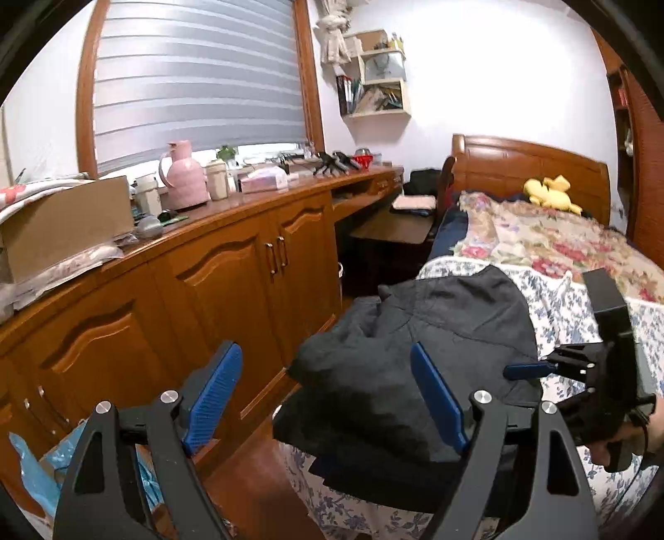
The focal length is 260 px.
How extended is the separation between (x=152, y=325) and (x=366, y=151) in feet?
6.32

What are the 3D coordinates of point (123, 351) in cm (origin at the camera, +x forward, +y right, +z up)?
(38.7, -40.8, -14.3)

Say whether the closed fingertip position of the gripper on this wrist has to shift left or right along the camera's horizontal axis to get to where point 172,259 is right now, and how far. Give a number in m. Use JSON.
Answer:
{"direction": "left", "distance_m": 0.317}

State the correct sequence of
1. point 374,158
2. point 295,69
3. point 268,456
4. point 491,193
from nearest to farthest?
point 268,456 → point 295,69 → point 491,193 → point 374,158

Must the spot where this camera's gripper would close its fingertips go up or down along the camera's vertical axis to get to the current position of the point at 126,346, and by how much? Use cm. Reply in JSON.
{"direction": "down", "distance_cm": 9.7}

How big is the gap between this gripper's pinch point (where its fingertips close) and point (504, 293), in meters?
0.31

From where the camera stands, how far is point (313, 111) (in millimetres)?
1400

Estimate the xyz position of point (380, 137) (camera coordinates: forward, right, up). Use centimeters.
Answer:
(180.9, 44.0, 114.6)

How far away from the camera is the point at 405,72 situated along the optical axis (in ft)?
4.75

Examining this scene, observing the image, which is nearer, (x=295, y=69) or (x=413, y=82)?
(x=295, y=69)

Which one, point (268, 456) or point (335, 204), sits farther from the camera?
point (335, 204)

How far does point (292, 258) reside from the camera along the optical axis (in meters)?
0.82

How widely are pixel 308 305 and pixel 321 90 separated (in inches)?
58.59

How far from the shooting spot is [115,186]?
1.188 feet

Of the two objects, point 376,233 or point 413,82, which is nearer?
point 376,233

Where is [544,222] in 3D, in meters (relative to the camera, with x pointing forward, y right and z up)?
(1.037, 1.232, 0.330)

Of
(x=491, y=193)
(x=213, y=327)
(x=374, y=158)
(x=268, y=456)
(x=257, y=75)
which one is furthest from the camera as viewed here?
(x=374, y=158)

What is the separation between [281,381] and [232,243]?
530 mm

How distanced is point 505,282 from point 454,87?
1.90 m

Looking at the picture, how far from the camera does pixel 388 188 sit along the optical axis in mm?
1586

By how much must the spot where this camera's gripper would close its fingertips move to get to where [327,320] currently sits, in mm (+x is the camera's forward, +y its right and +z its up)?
(969, 8, -138)

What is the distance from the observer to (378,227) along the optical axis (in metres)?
1.31

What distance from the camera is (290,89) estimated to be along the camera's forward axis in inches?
48.96

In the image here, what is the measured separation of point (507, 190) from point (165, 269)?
1923mm

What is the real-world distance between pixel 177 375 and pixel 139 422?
567mm

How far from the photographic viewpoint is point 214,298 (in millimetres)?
582

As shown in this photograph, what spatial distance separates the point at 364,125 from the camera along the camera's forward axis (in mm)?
1813
